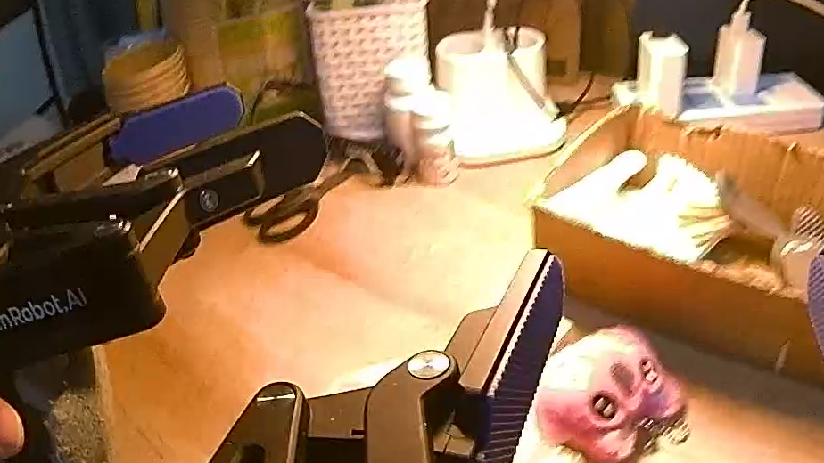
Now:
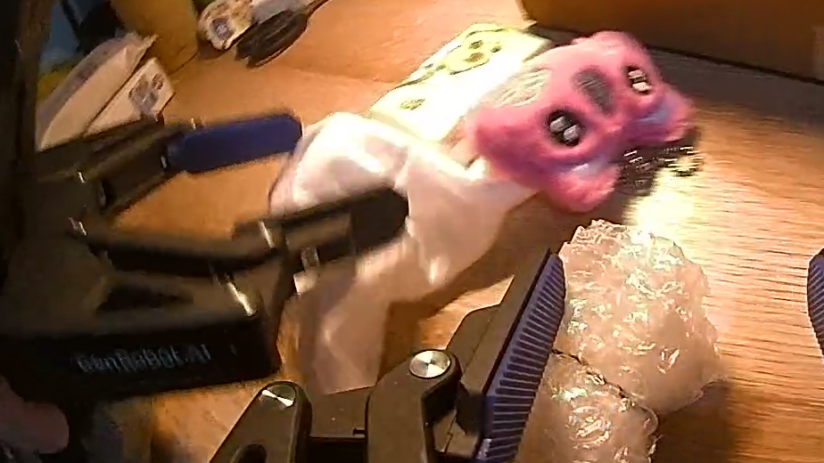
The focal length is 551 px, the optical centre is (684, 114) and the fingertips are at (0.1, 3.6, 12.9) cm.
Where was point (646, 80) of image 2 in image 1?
[654, 370]
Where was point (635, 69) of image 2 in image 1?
[647, 362]
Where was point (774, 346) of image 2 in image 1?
out of view
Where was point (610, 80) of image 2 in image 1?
[632, 371]
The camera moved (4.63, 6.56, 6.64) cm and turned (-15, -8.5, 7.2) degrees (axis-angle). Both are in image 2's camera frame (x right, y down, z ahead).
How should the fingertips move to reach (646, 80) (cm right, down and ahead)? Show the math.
Same point in image 1: (654, 370)
Lens distortion: too large to triangulate
Estimated depth ≈ 19.0 cm
Right of the camera = (x − centre x) × depth ÷ focal length = (646 − 684) × 19.0 ÷ 551 = -1.3 cm
Down from the camera = (y − centre y) × depth ÷ focal length = (80 − 114) × 19.0 ÷ 551 = -1.2 cm
Offset = (right, down, depth) − fingertips = (-1.3, -1.2, 19.0) − (0.1, 3.6, 12.9) = (-1.4, -4.8, 6.1) cm
Between the fingers? no
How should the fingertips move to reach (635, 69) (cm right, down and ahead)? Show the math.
Same point in image 1: (647, 362)
Lens distortion: too large to triangulate
Estimated depth ≈ 18.9 cm
Right of the camera = (x − centre x) × depth ÷ focal length = (635 − 684) × 18.9 ÷ 551 = -1.7 cm
Down from the camera = (y − centre y) × depth ÷ focal length = (69 − 114) × 18.9 ÷ 551 = -1.5 cm
Offset = (right, down, depth) − fingertips = (-1.7, -1.5, 18.9) − (0.1, 3.6, 12.9) = (-1.8, -5.1, 6.0) cm
Between the fingers? no
